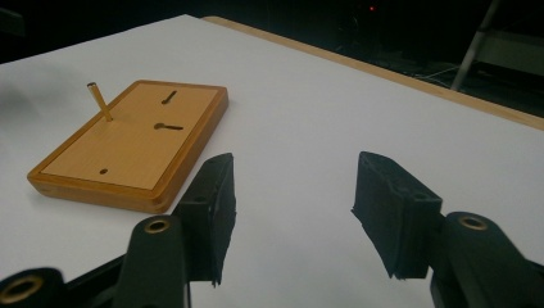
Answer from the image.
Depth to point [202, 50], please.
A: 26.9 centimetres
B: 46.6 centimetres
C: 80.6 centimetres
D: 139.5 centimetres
B
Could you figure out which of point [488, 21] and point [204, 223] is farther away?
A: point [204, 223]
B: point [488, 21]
B
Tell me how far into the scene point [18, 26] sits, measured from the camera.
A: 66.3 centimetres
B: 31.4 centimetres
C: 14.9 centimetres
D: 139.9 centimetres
B
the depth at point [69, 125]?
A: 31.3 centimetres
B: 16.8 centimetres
A
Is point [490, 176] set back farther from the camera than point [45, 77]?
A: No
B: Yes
A
